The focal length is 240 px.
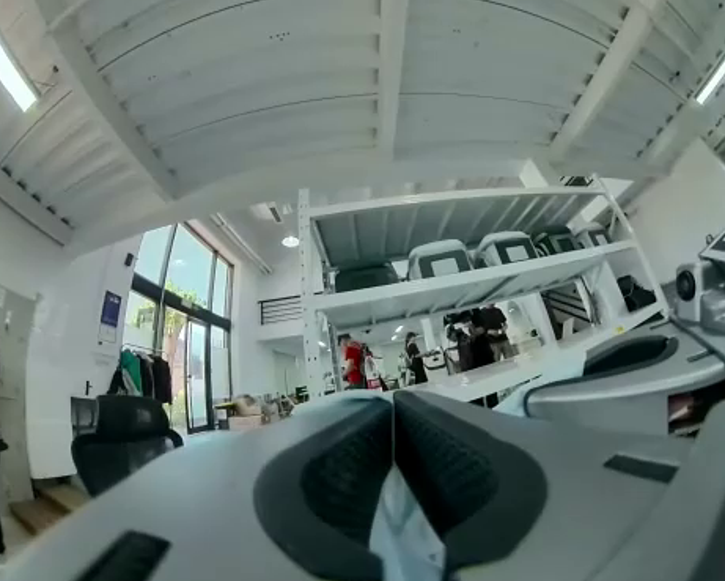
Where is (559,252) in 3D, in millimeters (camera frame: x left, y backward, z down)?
(-1061, -1025, -190)

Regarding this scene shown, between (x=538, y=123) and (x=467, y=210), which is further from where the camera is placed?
(x=538, y=123)

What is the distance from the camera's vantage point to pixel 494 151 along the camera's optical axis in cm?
188.4

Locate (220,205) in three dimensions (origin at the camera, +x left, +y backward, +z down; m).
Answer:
(1.234, -1.839, -0.708)

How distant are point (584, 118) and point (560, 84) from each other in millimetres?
444

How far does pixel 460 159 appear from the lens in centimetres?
184.7

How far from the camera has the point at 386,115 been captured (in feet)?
4.627

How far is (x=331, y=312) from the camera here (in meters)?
1.040

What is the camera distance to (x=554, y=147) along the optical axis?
181.8 centimetres

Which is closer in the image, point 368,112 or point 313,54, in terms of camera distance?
point 313,54

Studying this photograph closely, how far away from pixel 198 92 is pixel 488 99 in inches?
86.47

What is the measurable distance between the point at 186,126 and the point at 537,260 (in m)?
2.427

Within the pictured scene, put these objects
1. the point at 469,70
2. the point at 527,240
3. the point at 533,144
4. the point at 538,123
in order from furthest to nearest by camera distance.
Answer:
the point at 533,144
the point at 538,123
the point at 469,70
the point at 527,240

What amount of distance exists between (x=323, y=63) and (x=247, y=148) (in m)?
0.913

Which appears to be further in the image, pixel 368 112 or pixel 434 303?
pixel 368 112

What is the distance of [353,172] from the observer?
5.914 ft

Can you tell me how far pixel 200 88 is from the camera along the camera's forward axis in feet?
3.643

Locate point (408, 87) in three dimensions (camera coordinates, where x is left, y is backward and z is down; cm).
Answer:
(-30.2, -135.6, -147.7)

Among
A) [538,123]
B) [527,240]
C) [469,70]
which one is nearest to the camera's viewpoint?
[527,240]

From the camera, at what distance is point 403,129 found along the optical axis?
5.620 ft

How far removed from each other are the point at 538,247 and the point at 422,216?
0.692m

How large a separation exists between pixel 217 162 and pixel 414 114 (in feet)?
5.578

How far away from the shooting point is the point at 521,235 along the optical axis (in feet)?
3.484
